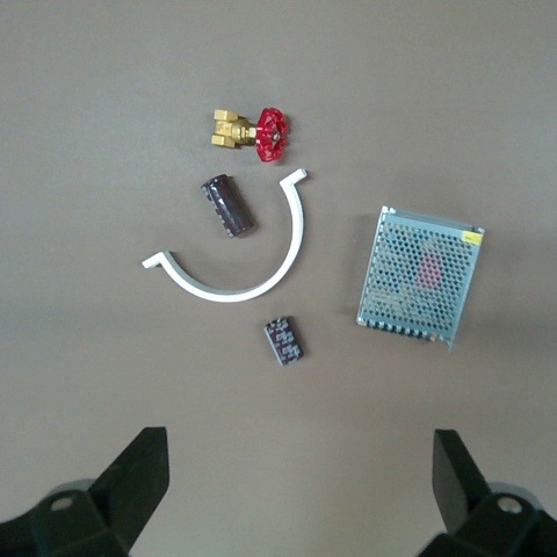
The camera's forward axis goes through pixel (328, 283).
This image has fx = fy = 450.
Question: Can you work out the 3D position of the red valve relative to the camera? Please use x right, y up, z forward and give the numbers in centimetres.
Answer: [-5.4, 14.9, 42.6]

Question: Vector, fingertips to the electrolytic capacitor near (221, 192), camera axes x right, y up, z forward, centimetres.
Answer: [-9.9, 15.5, 29.1]

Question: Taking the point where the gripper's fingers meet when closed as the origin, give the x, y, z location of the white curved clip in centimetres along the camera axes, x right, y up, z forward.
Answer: [-16.4, 8.9, 31.2]

